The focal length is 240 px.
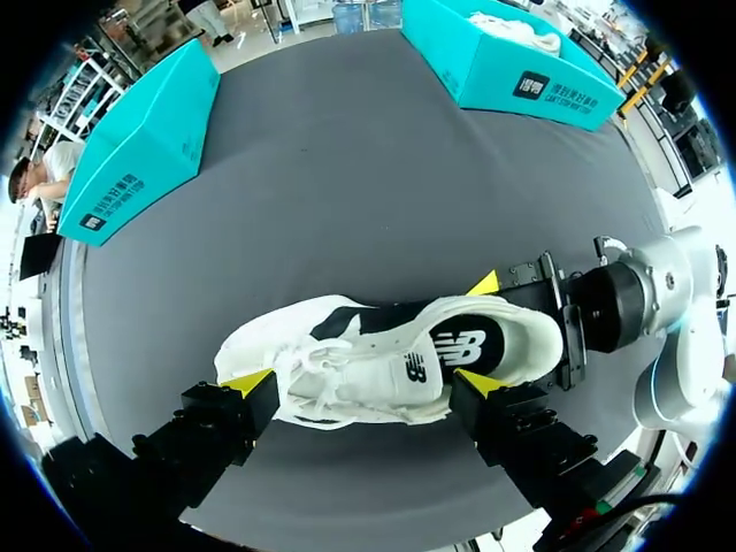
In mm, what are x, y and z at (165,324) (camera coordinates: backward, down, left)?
(-252, 61, 284)

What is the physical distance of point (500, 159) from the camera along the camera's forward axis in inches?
10.09

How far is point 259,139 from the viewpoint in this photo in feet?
0.909

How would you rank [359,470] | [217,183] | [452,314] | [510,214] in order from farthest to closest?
[217,183], [510,214], [359,470], [452,314]

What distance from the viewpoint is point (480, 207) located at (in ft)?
0.817

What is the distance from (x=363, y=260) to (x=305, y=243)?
66 mm

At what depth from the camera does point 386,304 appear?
0.793 feet

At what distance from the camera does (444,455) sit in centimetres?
21.5

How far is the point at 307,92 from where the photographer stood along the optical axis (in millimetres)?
285

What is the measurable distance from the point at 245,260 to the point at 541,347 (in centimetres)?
29.8

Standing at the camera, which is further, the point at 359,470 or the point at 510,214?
the point at 510,214

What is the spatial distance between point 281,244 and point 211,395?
20.8 cm

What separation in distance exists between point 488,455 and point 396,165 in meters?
0.281

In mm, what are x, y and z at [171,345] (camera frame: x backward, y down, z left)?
(-248, 88, 268)

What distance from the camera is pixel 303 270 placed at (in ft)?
0.821

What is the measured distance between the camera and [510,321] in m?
0.172

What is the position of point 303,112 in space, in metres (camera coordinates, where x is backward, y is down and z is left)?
(-0.279, -0.244, 0.091)

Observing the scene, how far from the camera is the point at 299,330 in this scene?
192mm

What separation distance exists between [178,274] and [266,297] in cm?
14.9

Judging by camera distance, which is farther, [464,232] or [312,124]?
[312,124]

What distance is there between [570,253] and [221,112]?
59.3 cm

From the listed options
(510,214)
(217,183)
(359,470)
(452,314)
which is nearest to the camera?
(452,314)
